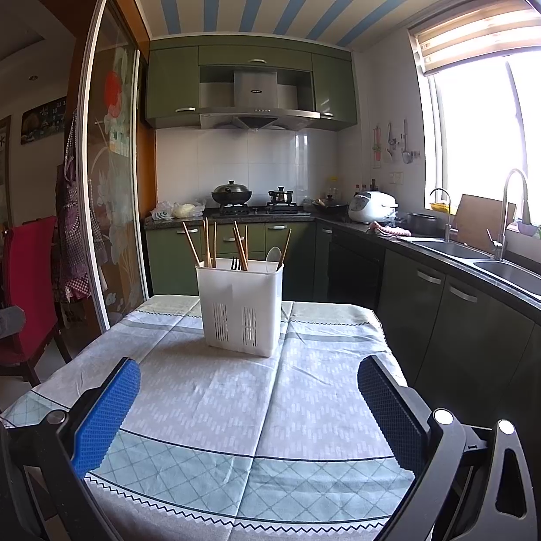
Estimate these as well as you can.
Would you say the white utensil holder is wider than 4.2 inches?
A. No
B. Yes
B
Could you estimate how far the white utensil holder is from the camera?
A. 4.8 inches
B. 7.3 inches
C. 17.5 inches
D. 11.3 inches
C
